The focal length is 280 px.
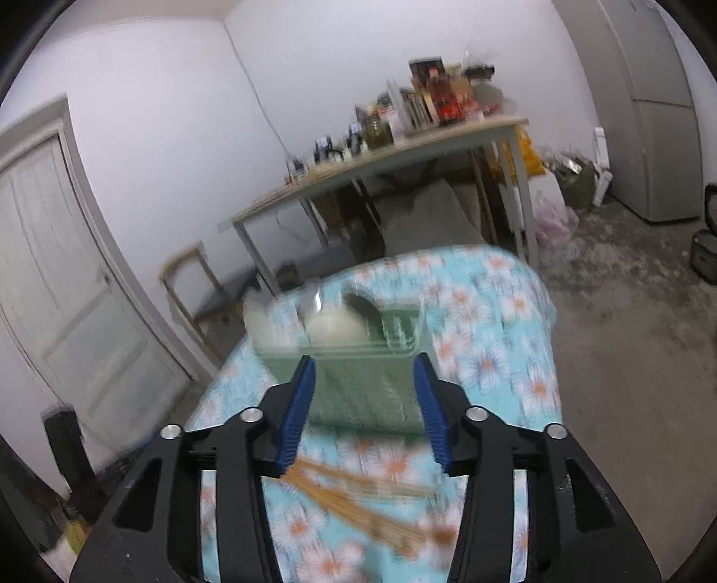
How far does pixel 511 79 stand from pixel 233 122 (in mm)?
2023

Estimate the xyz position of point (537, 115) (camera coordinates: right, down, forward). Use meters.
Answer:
(1.159, -1.219, 1.302)

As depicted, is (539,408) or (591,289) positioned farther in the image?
(591,289)

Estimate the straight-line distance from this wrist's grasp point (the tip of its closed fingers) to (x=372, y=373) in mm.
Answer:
97

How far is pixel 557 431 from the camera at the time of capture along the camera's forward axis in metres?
0.060

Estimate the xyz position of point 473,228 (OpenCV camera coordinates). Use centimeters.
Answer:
(52.3, -32.2, 125.0)

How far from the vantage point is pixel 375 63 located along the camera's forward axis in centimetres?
144.1

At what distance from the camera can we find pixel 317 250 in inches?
48.24

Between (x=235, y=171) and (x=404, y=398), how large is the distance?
1980 millimetres

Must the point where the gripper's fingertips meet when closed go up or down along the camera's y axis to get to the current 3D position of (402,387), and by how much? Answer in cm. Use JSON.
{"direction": "down", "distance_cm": 4.1}

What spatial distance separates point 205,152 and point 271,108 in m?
0.817

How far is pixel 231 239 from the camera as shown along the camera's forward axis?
1.625 metres

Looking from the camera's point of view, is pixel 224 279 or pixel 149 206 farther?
pixel 224 279

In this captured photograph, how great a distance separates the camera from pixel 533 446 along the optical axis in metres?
0.061

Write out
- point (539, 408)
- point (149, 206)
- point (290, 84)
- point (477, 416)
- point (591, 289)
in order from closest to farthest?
1. point (477, 416)
2. point (539, 408)
3. point (591, 289)
4. point (149, 206)
5. point (290, 84)

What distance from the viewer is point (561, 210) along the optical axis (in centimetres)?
109.9

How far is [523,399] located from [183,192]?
5.920 feet

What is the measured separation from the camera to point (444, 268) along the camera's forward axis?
0.486 metres

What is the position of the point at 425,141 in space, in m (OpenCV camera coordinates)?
(0.155, -0.396, 0.623)

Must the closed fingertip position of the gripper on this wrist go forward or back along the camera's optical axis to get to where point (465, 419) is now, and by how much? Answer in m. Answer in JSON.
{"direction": "back", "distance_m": 0.058}

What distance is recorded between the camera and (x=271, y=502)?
243 mm

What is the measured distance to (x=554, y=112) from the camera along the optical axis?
1.232 metres

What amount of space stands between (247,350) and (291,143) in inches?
82.22

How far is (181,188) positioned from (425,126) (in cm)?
139.0

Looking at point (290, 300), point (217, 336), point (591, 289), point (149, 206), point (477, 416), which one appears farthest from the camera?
point (217, 336)

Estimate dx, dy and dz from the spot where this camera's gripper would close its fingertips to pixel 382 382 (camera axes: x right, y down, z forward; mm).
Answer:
(13, 38, 96)

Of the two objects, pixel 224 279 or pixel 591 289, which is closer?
pixel 591 289
